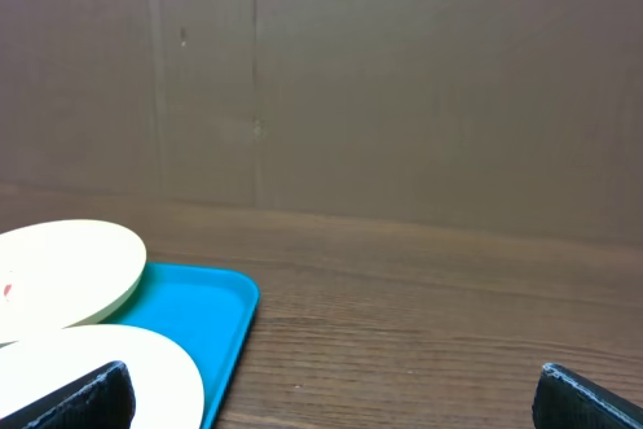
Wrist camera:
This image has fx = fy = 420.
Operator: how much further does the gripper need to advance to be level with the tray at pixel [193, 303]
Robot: ~27.2 centimeters
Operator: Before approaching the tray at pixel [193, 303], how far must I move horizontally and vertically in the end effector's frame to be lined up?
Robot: Left 13.7 centimeters, down 16.4 centimeters
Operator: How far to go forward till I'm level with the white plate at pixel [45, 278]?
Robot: ~28.8 centimeters
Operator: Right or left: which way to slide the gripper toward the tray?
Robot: Left
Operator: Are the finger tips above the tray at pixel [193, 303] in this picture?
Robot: No
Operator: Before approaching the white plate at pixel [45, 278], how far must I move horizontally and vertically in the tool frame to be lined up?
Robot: Left 28.9 centimeters, down 14.5 centimeters
